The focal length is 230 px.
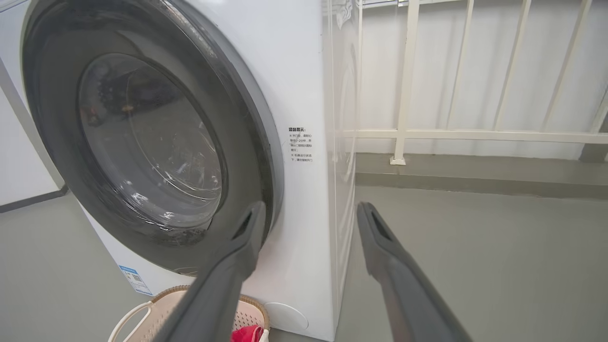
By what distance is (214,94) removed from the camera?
276mm

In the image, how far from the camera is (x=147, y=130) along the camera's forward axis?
1.445 feet

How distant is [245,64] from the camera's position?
0.940 ft

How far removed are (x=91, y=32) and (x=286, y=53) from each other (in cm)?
27.4

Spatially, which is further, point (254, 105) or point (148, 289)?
point (148, 289)

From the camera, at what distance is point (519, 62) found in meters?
0.974

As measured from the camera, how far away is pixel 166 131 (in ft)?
1.411

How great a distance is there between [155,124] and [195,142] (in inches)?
3.34

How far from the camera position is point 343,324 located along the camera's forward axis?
1.908 feet

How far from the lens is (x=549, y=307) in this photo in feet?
1.830

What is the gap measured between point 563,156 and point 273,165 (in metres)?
1.596

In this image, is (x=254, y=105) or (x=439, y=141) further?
(x=439, y=141)

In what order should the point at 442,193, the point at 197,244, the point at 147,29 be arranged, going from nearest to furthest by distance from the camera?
the point at 147,29
the point at 197,244
the point at 442,193

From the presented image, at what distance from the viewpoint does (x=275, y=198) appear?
331mm

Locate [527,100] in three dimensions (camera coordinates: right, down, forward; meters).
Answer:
(1.027, -0.411, 1.023)

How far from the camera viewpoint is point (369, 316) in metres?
0.595

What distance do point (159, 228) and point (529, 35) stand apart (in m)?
1.514

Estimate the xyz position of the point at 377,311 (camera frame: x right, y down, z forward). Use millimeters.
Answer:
(195, 318, 605)

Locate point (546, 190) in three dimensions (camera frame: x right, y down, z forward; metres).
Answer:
(1.065, 0.003, 0.977)

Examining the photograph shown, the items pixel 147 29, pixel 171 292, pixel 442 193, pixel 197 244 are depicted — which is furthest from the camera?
pixel 442 193

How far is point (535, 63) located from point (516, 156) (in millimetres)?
455

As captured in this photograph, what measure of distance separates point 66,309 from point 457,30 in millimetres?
1818

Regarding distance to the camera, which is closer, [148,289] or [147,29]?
[147,29]
